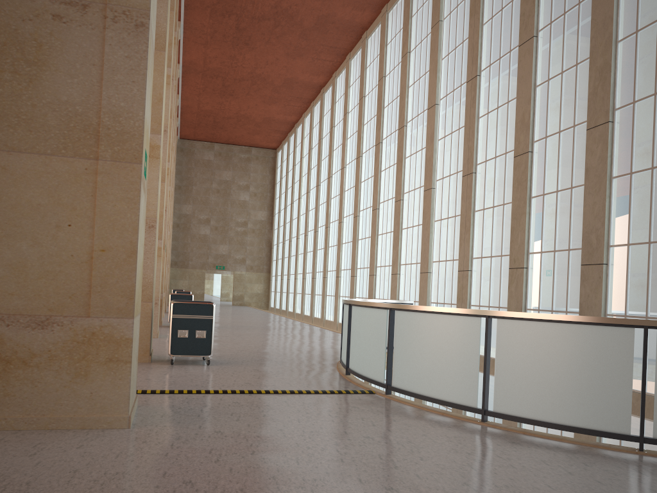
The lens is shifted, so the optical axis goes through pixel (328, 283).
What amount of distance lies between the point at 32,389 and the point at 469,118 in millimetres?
17800

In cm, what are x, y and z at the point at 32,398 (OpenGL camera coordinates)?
(-378, -147, -724)

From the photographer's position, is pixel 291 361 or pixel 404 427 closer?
pixel 404 427

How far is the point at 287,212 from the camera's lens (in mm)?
54994

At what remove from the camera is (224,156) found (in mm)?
61139

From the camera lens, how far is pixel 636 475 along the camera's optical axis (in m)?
6.52

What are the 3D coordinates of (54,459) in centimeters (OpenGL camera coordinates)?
(-294, -188, -609)

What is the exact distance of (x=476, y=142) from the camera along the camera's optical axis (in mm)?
20314

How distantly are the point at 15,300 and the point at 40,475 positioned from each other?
2629mm

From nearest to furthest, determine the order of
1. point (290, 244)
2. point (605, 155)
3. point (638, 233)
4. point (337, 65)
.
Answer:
point (638, 233) → point (605, 155) → point (337, 65) → point (290, 244)

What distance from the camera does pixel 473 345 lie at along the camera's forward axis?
29.9ft

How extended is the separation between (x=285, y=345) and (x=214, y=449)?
42.9 feet

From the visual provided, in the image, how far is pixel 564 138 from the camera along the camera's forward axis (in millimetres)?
15740

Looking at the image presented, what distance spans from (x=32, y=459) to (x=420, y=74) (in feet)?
78.0

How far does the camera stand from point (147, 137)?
8.50 m

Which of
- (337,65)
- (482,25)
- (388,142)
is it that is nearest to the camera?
(482,25)

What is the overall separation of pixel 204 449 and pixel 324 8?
29.5 m

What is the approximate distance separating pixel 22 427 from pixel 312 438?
3678 mm

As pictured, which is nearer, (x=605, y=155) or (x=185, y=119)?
(x=605, y=155)

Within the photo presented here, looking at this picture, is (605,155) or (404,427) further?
(605,155)

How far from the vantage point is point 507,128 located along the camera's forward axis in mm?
18500

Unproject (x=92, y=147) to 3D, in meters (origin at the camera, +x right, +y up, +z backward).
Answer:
(-3.11, 1.78, -7.46)

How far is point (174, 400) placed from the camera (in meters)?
9.46
